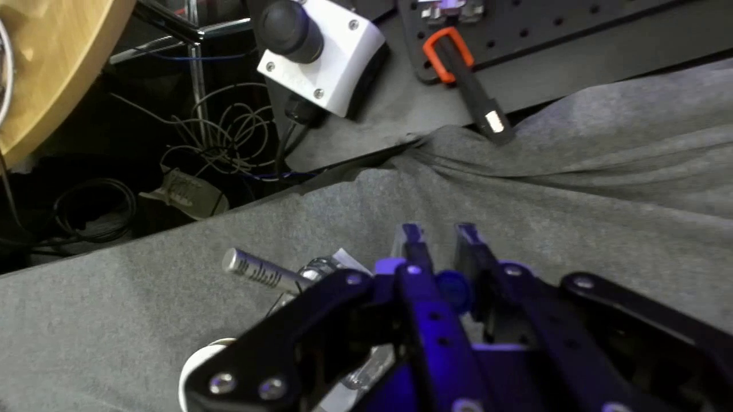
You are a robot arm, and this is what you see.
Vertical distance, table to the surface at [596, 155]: 2.0 cm
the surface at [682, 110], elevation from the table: 2.9 cm
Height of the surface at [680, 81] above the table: 2.8 cm
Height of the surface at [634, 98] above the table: 3.1 cm
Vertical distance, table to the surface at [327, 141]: 0.0 cm
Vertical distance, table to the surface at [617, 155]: 2.0 cm
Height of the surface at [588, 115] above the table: 3.5 cm
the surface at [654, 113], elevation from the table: 3.1 cm
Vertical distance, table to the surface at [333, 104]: 4.7 cm
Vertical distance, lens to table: 36.5 cm
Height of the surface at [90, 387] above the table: 0.0 cm
